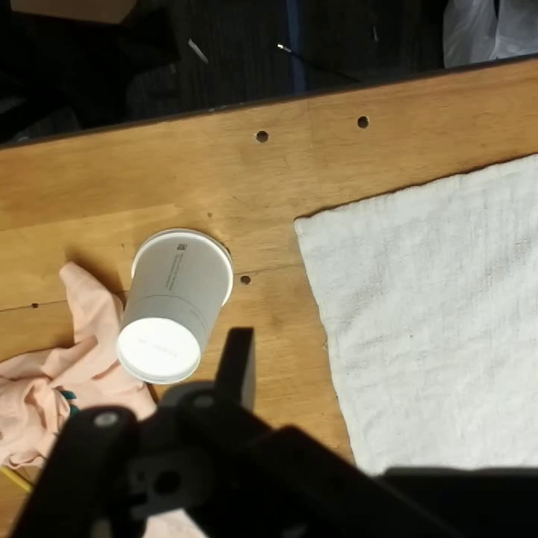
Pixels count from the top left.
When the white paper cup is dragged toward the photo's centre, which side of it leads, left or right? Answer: right
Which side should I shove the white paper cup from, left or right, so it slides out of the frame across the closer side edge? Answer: right
